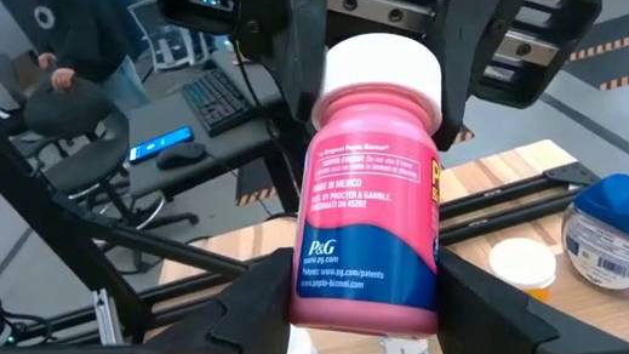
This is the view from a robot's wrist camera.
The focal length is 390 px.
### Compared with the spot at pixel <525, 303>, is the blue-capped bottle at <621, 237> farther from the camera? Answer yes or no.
yes

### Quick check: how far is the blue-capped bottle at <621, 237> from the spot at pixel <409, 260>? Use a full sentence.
The direct distance between the blue-capped bottle at <621, 237> and the spot at pixel <409, 260> works out to 0.274 metres.

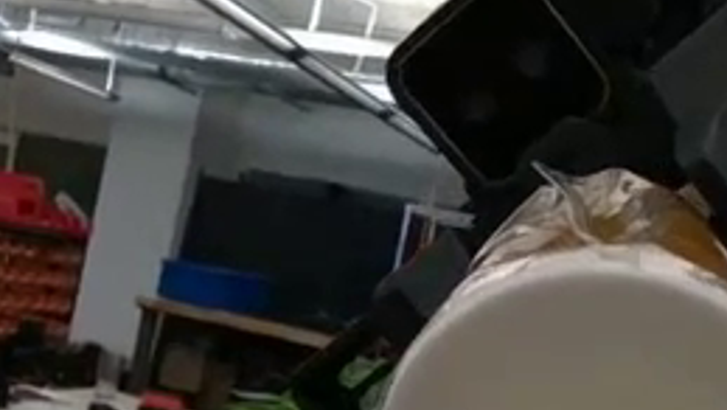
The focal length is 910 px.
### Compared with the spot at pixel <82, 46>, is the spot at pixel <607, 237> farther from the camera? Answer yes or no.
no

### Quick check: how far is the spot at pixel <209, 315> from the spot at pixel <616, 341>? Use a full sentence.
The direct distance between the spot at pixel <209, 315> and the spot at pixel <616, 341> works out to 5.193 metres.

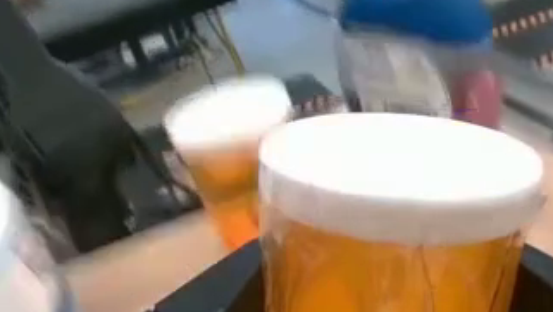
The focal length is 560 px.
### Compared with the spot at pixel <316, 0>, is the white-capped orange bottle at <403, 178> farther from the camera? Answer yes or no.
no

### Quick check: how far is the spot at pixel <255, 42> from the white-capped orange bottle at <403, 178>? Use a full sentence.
The direct distance between the spot at pixel <255, 42> and the white-capped orange bottle at <403, 178> works out to 3.890 metres.

